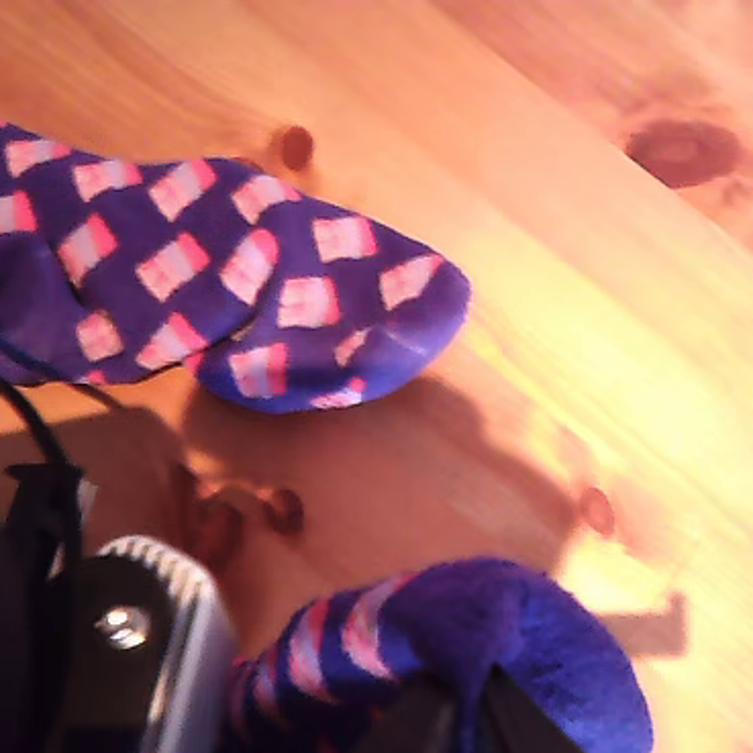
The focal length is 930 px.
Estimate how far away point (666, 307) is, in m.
0.332
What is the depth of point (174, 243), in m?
0.295
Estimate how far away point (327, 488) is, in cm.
31.5
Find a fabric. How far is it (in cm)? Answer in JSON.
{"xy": [107, 270], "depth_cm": 29.0}
